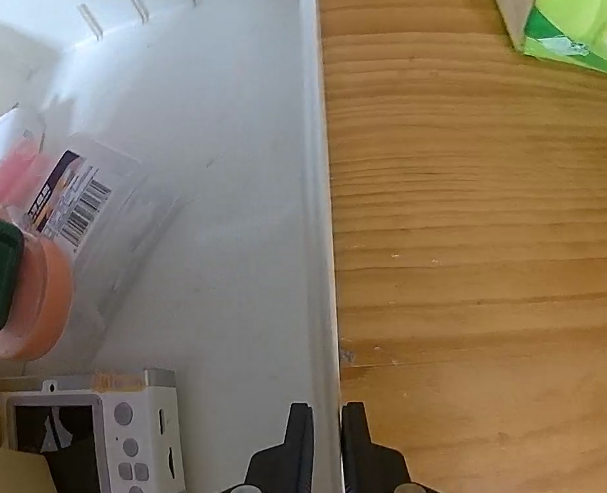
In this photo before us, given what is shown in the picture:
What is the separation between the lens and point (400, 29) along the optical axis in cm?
21.4

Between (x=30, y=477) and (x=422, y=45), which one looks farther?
(x=422, y=45)

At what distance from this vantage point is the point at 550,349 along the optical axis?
145mm

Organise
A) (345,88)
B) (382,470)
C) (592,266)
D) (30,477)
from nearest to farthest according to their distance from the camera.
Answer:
(382,470), (30,477), (592,266), (345,88)

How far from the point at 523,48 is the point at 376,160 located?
0.115 metres

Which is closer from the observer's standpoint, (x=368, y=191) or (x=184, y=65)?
(x=368, y=191)

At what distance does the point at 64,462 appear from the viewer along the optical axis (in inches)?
5.39

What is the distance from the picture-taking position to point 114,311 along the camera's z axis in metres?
0.175

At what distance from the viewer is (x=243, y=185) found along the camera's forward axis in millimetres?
184

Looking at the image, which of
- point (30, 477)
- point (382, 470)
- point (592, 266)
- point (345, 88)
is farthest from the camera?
point (345, 88)

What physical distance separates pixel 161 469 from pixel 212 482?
25mm

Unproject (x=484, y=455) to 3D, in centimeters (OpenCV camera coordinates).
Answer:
(7.2, 8.1, 13.5)

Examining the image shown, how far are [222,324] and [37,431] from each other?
0.103m

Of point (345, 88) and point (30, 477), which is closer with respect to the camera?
point (30, 477)

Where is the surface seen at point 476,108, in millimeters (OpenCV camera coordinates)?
(86, -73, 188)

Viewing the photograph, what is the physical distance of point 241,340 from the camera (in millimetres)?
164

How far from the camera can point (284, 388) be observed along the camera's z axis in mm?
155

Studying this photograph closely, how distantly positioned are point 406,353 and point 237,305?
0.072m

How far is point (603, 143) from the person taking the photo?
6.79 inches

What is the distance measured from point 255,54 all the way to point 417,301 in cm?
15.2

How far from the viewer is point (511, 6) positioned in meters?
0.185

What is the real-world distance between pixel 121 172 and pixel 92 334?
0.074 m

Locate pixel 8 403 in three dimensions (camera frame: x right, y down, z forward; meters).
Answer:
(-0.143, 0.067, 0.147)
